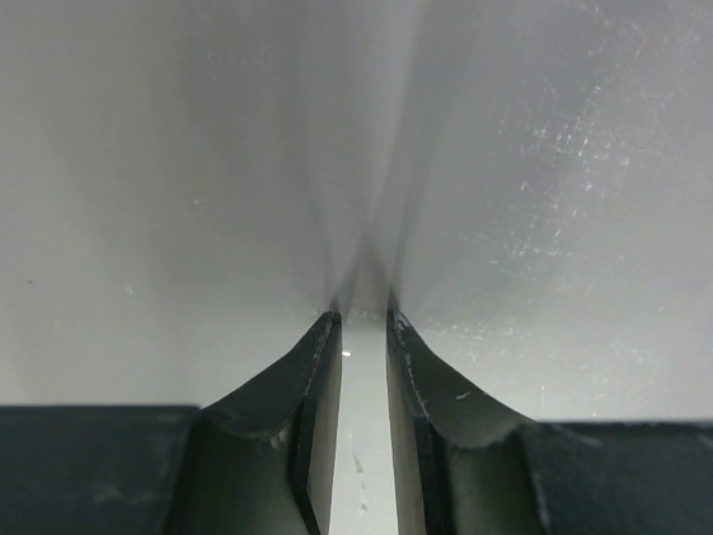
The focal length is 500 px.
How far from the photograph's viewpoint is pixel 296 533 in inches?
2.82

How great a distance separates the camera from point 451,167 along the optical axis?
12.1 centimetres

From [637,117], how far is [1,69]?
14.5 centimetres

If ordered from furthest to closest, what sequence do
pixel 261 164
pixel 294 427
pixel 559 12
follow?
pixel 261 164 > pixel 559 12 > pixel 294 427

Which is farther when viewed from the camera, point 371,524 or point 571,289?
point 371,524

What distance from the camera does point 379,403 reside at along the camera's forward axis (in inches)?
6.88

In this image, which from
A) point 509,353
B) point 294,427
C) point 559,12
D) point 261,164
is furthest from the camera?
point 509,353

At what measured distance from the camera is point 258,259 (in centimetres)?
14.0

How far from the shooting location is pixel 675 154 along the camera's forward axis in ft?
0.378

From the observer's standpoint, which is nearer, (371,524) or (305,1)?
(305,1)

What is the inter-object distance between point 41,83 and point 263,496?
110 millimetres

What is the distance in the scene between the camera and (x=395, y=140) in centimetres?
11.7

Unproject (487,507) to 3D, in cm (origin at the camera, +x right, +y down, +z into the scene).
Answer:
(1.0, 1.8, 3.8)

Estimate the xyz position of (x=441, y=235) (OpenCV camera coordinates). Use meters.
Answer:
(0.023, -0.008, 0.132)

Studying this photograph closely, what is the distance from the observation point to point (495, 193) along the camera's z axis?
0.407ft

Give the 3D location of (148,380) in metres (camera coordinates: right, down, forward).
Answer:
(-0.073, 0.040, 0.174)

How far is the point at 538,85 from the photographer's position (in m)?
0.108

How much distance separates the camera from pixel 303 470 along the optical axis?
0.211 ft

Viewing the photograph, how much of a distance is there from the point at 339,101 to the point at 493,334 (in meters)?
0.085

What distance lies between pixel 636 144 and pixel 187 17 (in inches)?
4.12

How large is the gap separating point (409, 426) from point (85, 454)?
0.143 ft

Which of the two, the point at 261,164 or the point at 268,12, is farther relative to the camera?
the point at 261,164

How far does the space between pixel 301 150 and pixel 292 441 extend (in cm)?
8.1
